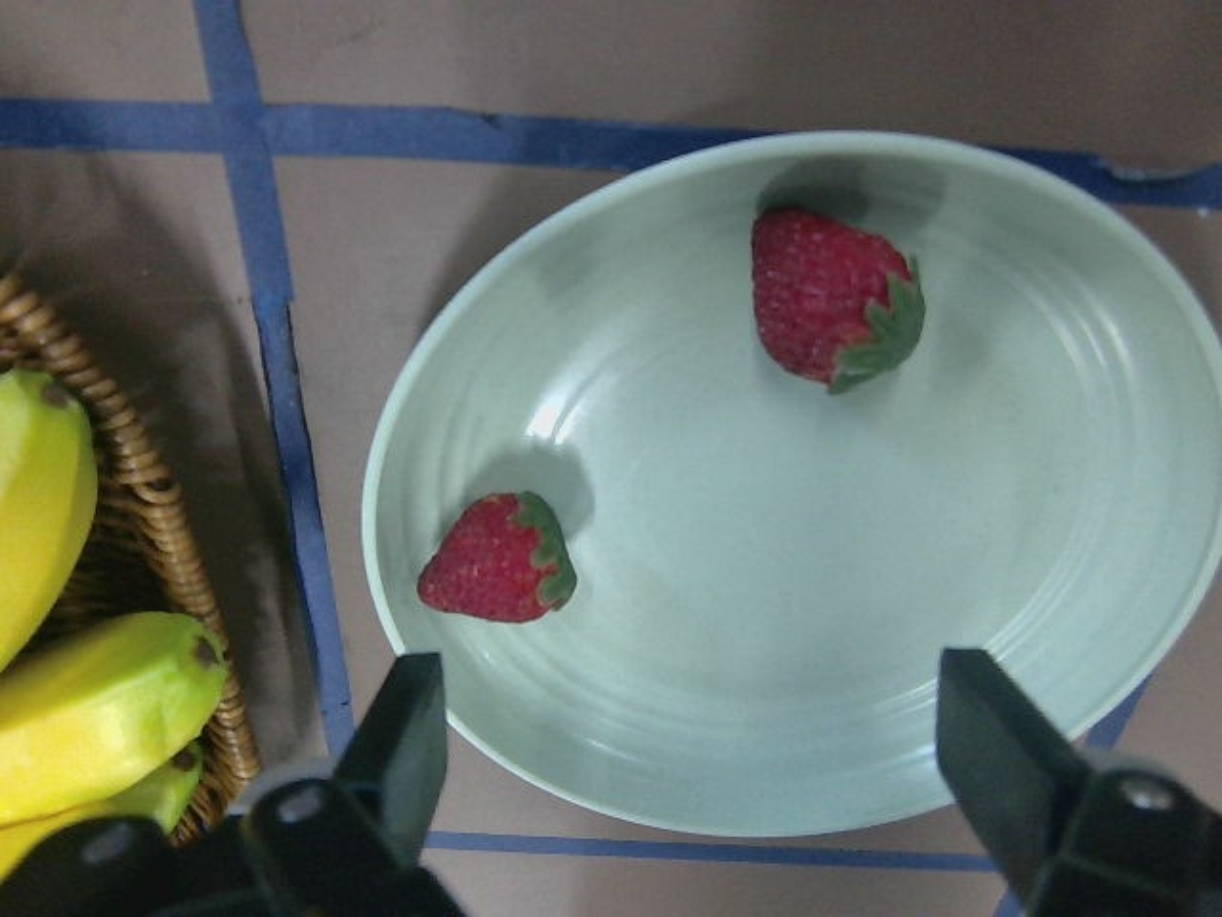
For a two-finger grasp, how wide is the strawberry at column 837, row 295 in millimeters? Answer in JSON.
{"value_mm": 32}
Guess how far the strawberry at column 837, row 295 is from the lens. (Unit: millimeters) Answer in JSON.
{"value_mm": 165}
